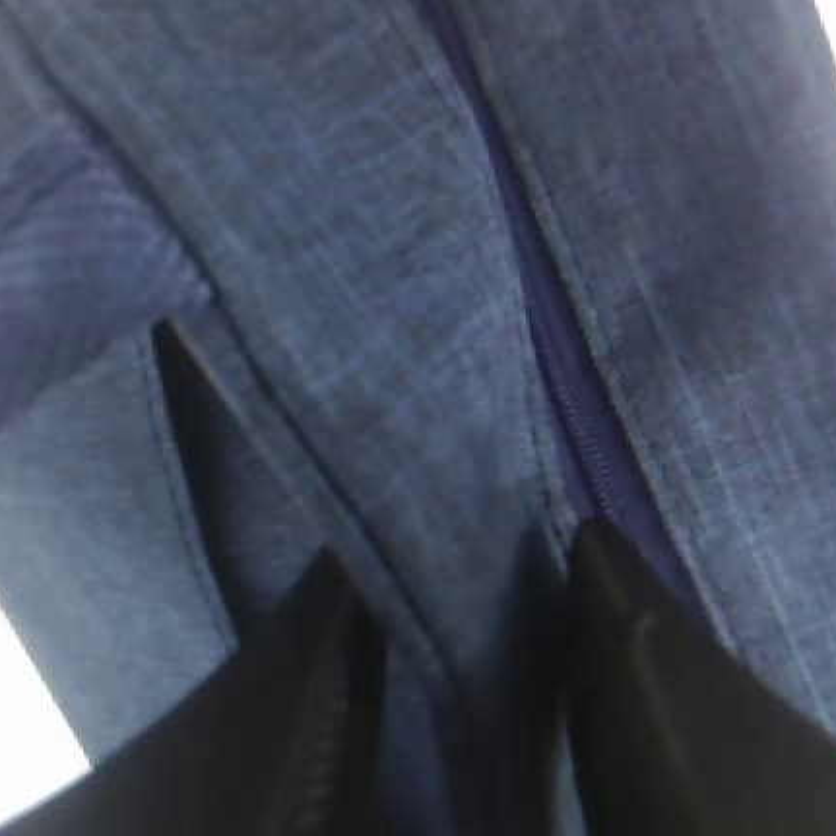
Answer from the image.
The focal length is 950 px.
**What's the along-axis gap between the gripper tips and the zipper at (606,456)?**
5 millimeters

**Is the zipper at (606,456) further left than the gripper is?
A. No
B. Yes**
A

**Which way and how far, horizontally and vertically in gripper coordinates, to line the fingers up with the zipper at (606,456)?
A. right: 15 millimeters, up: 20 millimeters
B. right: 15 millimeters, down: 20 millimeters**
A

